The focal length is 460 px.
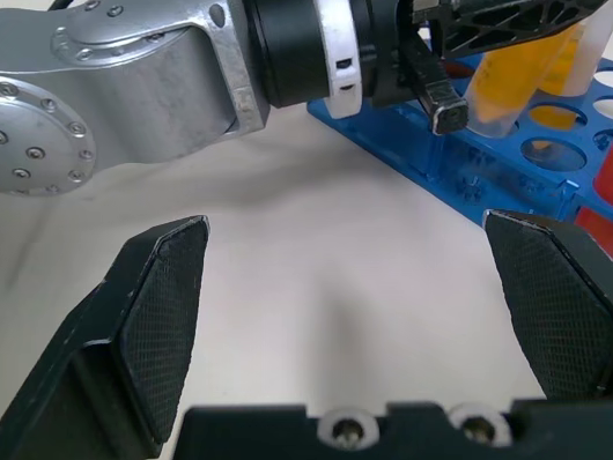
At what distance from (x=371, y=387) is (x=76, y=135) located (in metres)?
0.14

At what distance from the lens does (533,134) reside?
218 mm

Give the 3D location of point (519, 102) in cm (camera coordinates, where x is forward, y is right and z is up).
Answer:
(20.4, 9.7, 5.8)

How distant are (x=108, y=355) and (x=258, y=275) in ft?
0.49

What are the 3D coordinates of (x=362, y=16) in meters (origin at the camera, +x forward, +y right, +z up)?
(0.152, 0.019, 0.072)

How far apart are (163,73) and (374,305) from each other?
123 millimetres

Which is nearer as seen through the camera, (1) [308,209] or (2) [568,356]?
(2) [568,356]

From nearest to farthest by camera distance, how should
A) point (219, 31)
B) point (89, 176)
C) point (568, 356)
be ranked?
point (568, 356), point (219, 31), point (89, 176)

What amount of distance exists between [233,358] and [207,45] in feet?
0.38

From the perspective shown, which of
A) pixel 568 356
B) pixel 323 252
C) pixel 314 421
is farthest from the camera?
pixel 323 252

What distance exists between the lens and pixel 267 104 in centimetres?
17.4

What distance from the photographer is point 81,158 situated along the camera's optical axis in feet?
0.53

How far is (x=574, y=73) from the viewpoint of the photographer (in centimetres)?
23.7

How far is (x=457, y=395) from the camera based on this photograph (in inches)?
6.60

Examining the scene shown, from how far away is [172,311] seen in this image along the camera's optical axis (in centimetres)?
8.0

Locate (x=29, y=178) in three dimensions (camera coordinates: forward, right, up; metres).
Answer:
(0.165, -0.101, 0.019)

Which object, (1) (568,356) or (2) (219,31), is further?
(2) (219,31)

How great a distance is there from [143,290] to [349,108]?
0.12 meters

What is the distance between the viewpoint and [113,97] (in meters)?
0.15

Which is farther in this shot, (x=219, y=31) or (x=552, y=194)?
(x=552, y=194)

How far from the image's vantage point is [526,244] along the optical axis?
0.09 metres

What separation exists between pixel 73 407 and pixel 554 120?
9.84 inches

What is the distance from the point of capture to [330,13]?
0.15m
